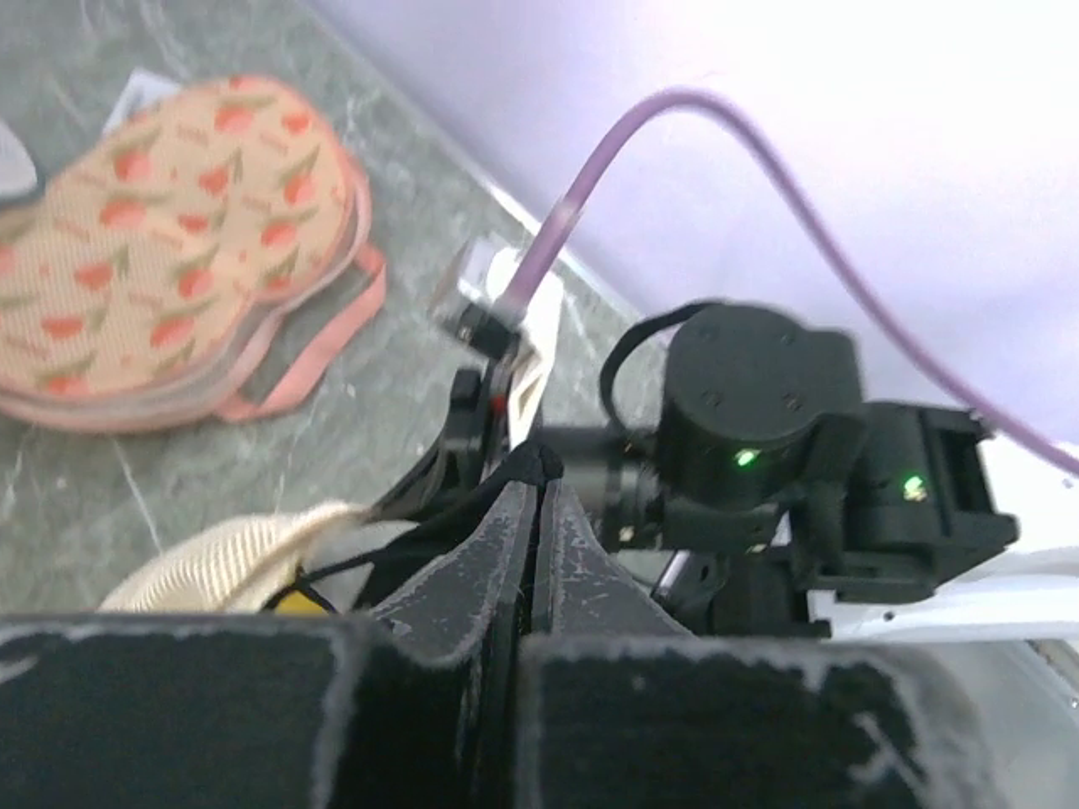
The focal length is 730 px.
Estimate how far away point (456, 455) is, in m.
0.290
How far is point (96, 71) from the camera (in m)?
0.561
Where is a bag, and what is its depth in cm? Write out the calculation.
Position in the image: (103, 307)
Edges: (71, 166), (242, 420)
Size in the image = √((242 - 71)² + (420 - 166)²) = 306 px
Actual size ≈ 21.3 cm
Depth = focal length × actual size / size in the image = 730 × 21.3 / 306 = 50.8 cm
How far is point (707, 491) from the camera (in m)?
0.272
